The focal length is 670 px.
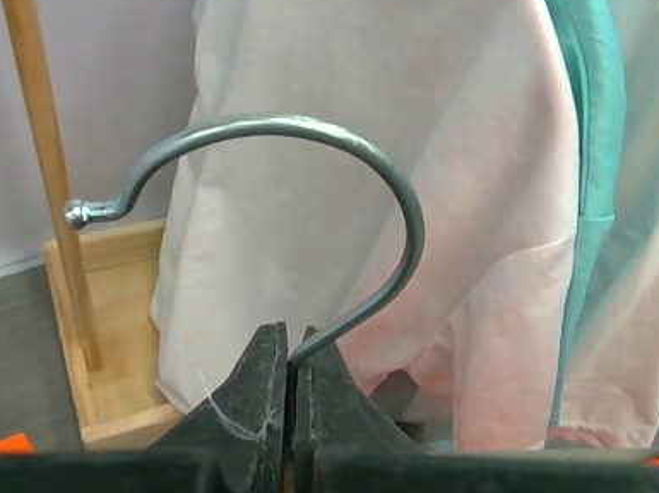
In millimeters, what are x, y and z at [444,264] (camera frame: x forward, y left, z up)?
(375, -63, -10)

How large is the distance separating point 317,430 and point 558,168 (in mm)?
257

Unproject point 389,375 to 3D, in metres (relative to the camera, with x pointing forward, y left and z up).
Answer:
(0.464, -0.041, -0.089)

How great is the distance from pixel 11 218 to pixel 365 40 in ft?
1.535

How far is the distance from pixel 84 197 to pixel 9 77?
17.3 cm

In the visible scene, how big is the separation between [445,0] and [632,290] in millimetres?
182

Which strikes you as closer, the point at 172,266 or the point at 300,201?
the point at 300,201

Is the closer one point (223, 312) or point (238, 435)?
point (238, 435)

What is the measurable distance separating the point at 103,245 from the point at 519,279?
1.632 ft

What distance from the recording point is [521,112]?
0.319 m

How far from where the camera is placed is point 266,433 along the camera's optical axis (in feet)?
0.282

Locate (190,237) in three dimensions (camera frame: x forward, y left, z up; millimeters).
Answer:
(575, 120, 8)

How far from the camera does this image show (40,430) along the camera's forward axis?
1.971 feet

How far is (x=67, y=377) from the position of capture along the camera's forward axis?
0.640 m

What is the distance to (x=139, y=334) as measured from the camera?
2.232 feet

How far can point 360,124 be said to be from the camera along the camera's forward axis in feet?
1.445

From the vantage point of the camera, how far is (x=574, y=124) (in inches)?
12.15

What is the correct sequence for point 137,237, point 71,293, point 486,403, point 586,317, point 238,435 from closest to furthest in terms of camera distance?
point 238,435, point 486,403, point 586,317, point 71,293, point 137,237

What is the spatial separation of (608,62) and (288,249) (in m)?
0.296

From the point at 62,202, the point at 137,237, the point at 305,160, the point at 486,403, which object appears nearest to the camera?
the point at 486,403

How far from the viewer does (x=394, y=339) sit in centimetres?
42.5

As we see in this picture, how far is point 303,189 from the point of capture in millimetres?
509

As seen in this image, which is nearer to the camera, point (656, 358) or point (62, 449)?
point (656, 358)
